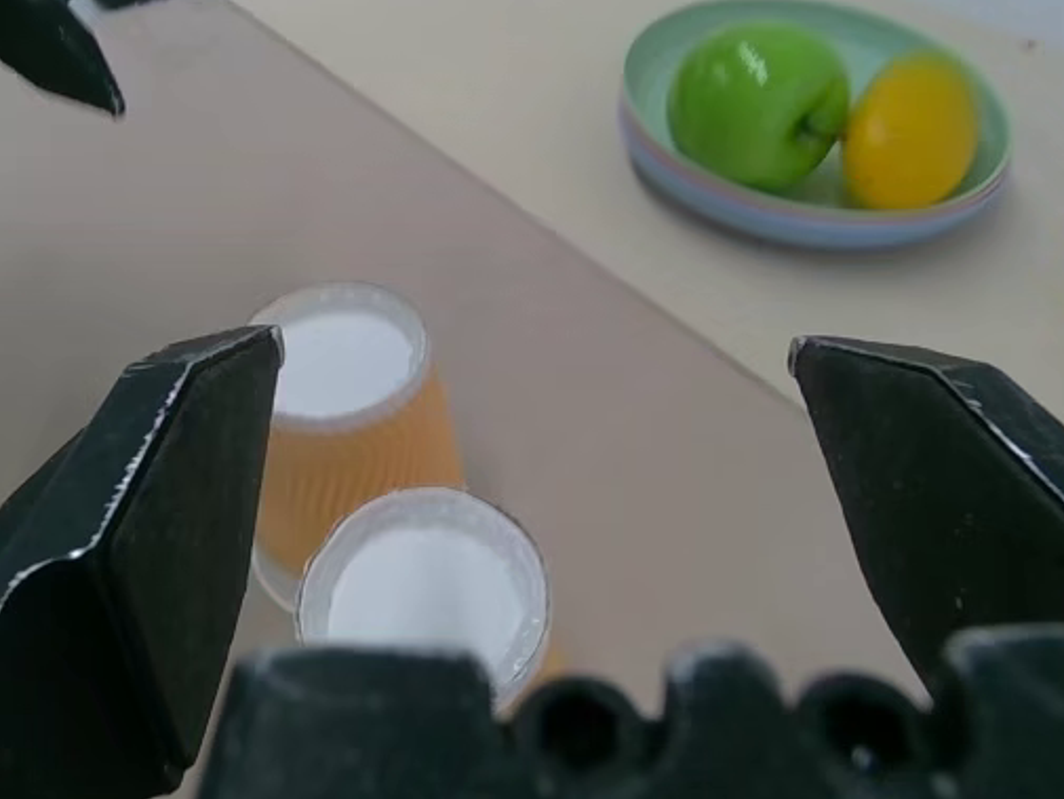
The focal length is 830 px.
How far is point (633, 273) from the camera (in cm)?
39.0
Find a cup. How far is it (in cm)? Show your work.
Pixel: (426, 568)
Edges: (322, 546), (548, 621)
Size in the image = √((548 − 322)² + (621 − 546)²) = 238 px
True size ≈ 5.0 cm
Depth = focal length × true size / size in the image = 830 × 5.0 / 238 = 17.4 cm
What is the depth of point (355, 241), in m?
0.405
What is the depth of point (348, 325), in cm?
23.4
